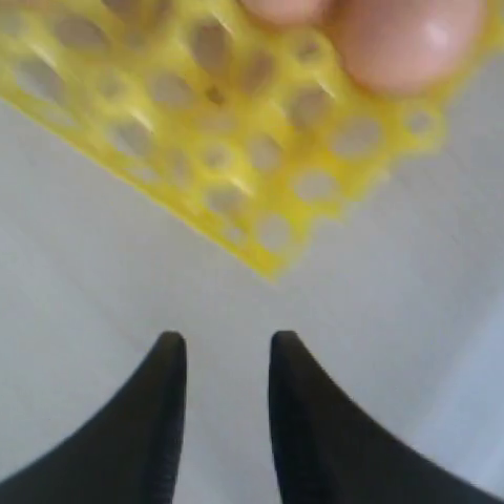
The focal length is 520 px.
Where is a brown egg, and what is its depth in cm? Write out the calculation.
Pixel: (399, 46)
Opposite edges: (337, 47), (471, 47)
Size in the image = 471 − 337 = 134 px
True size ≈ 4.3 cm
Depth = focal length × true size ÷ size in the image = 520 × 4.3 ÷ 134 = 16.7 cm
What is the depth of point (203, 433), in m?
0.224
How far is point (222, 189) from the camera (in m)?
0.220
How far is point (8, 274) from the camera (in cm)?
22.7
